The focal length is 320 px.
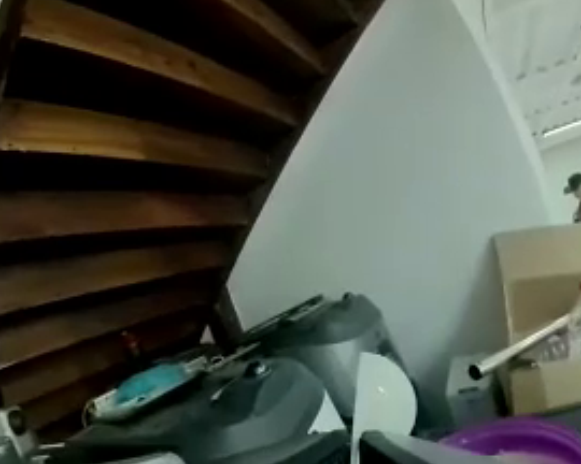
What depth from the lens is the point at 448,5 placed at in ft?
4.13

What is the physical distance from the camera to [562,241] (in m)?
1.00

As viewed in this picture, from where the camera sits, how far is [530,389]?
54.0 cm

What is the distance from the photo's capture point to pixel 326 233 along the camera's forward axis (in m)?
1.59

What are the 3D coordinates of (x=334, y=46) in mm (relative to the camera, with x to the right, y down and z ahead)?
(177, -881, 1450)

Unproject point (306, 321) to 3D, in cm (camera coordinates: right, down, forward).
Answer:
(4.9, 30.4, 108.8)

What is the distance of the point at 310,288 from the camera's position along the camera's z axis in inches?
64.97

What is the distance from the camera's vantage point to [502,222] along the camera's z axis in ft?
3.92

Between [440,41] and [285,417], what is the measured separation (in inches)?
61.93

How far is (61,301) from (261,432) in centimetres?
107.4

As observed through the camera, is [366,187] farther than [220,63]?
Yes

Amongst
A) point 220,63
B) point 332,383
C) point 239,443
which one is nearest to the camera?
point 239,443

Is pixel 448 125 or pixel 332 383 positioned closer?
pixel 332 383

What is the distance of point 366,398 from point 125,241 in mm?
1449

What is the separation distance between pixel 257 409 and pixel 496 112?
1.42 metres

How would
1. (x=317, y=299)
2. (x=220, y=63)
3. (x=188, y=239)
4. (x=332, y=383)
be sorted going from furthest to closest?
(x=188, y=239)
(x=317, y=299)
(x=220, y=63)
(x=332, y=383)

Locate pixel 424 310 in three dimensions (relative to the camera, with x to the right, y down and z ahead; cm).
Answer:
(61.0, 35.7, 137.1)

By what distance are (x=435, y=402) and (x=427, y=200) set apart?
1.00 metres

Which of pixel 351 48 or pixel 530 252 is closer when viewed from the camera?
pixel 530 252

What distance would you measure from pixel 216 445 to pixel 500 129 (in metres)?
1.47

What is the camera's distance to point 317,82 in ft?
5.00

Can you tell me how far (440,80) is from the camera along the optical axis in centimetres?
129.4

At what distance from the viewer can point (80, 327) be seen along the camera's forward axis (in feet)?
4.32
